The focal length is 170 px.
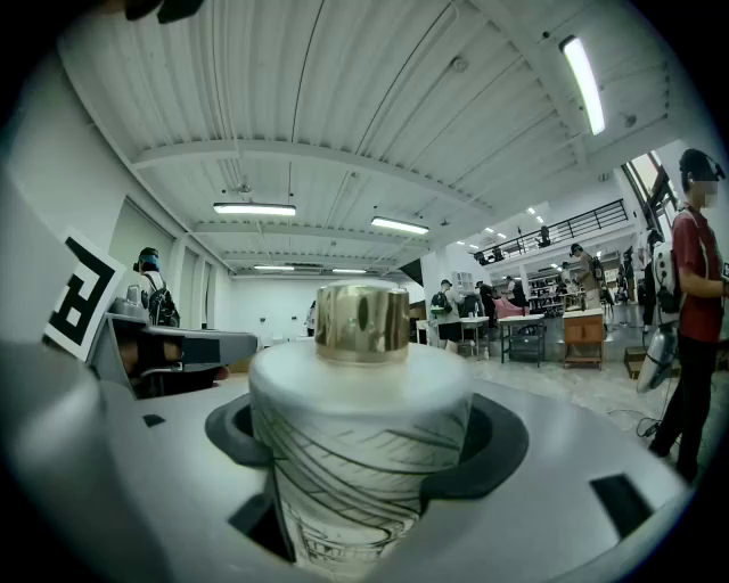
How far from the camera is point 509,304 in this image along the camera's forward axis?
296.0 cm

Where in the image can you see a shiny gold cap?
(361, 322)

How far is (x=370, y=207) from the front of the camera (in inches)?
110.99

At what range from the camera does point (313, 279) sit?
588.8 centimetres

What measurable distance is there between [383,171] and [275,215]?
6.729 ft

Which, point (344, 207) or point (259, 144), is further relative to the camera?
point (344, 207)

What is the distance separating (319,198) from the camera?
2.461m

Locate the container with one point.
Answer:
(362,400)

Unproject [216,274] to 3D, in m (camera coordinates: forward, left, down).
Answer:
(4.051, 4.119, -0.401)

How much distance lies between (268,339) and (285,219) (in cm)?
418.4

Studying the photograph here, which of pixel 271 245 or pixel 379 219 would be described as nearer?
pixel 379 219

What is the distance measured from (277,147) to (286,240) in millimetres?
2639

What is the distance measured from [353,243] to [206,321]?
4.598 m

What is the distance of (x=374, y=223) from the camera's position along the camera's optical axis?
2759mm

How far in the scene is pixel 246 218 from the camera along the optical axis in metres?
2.682

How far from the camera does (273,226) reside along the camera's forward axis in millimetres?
3049

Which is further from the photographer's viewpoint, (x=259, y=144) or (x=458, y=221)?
(x=458, y=221)

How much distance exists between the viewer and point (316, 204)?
2.594 metres

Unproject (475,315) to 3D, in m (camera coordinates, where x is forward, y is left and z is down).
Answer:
(3.190, -2.363, 0.561)
